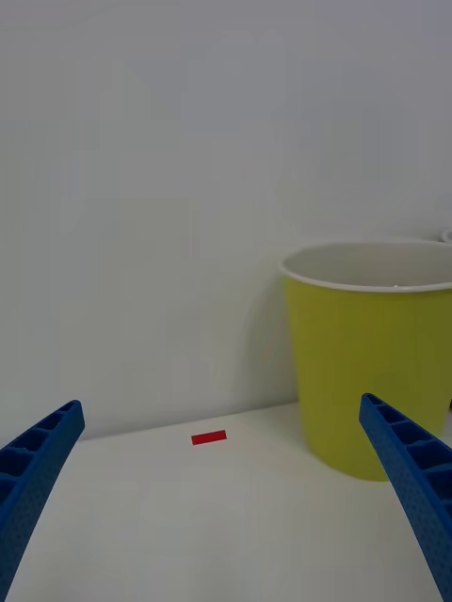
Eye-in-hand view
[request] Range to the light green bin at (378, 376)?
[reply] Around 34.6 centimetres.
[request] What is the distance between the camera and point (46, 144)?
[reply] Roughly 39.0 centimetres.
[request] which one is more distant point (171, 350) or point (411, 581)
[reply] The more distant is point (171, 350).
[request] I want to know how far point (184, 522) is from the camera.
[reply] 37.8 centimetres from the camera.
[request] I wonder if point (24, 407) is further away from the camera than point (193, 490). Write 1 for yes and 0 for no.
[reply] 1
